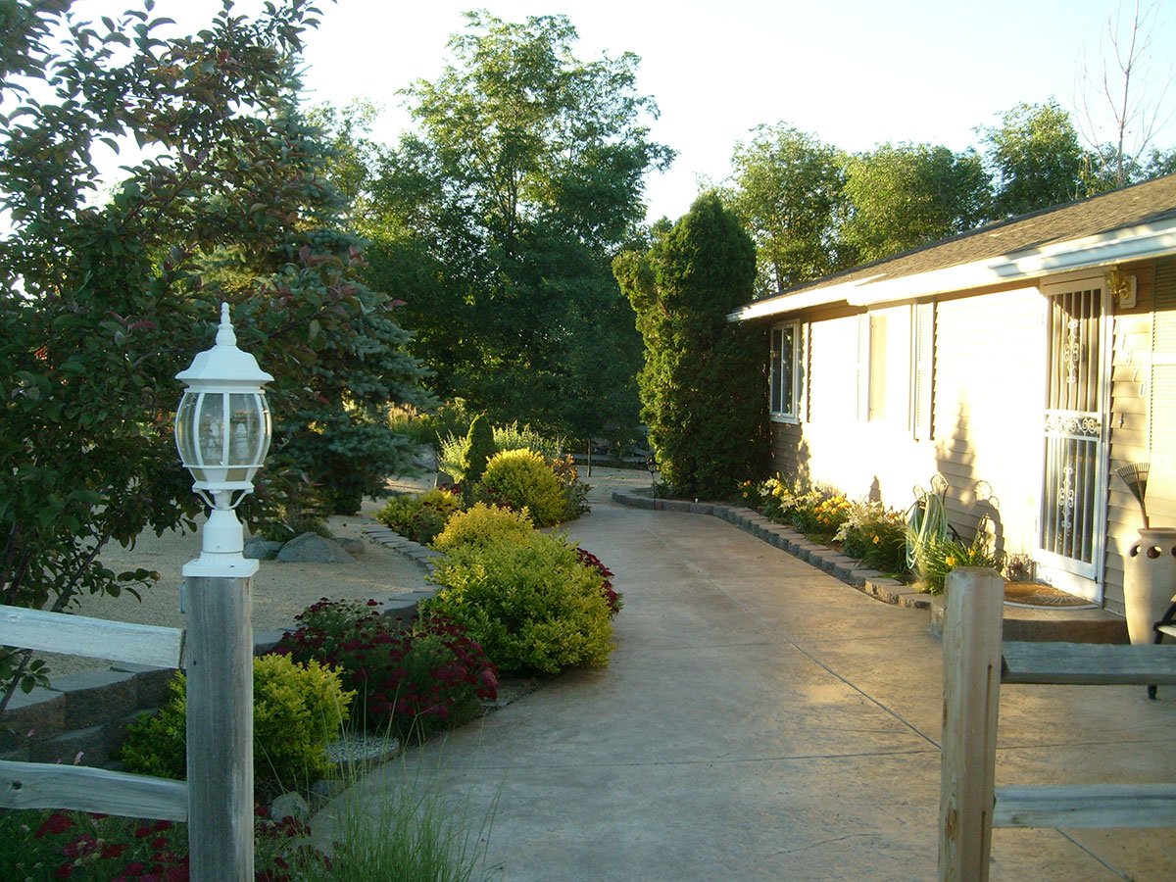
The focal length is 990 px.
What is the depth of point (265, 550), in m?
9.039
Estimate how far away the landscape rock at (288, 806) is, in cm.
386.1
